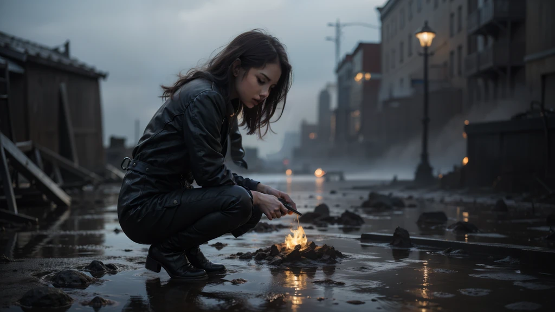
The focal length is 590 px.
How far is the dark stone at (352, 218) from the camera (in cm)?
744.1
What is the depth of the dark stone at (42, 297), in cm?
291.4
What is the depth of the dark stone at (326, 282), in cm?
351.0
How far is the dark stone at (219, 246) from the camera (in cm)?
539.1
